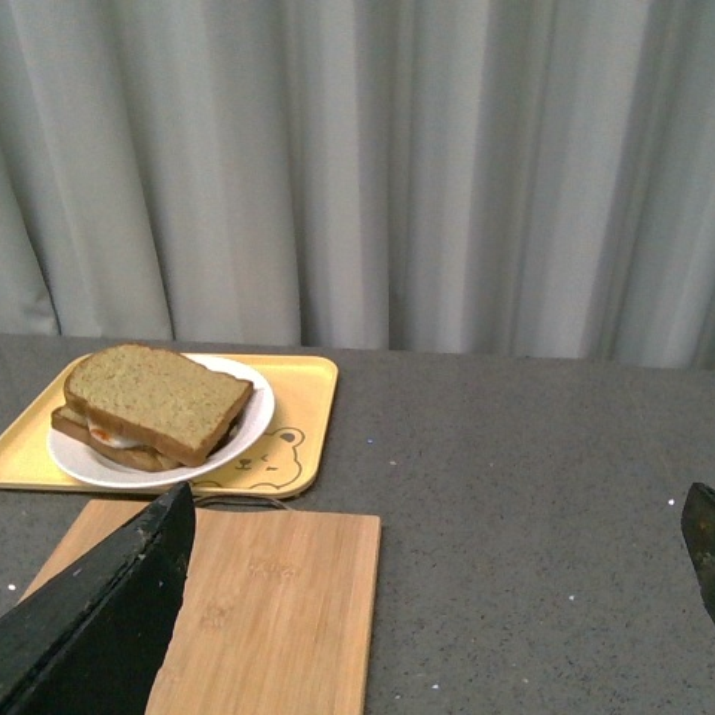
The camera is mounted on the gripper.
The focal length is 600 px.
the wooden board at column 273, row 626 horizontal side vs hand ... left
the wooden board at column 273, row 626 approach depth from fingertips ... 6.6 inches
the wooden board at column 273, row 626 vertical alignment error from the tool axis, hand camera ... down 10.5 inches
